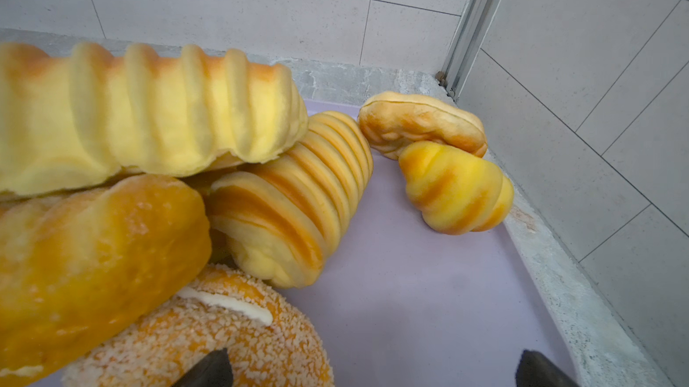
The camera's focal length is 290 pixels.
<question>Relative to the hand, does the spiral roll at pixel (293, 208) fall on the left or right?</question>
<answer>left</answer>
<question>Where does the crumb-coated bun at pixel (257, 349) sit laterally compared with the fingertips? I need it in m.</question>
<answer>left 0.041 metres</answer>
<question>distance camera the spiral roll at pixel (293, 208)
I need it in m.</question>
<answer>around 0.134 metres</answer>
<question>Give me the range from the camera to the crumb-coated bun at pixel (257, 349). I need it in m.</question>
<answer>around 0.109 metres</answer>
<question>In the gripper's frame of reference, is the spiral roll at pixel (293, 208) up or down from the jaws' axis, and how much? I need it in m.</question>
<answer>up 0.024 metres</answer>
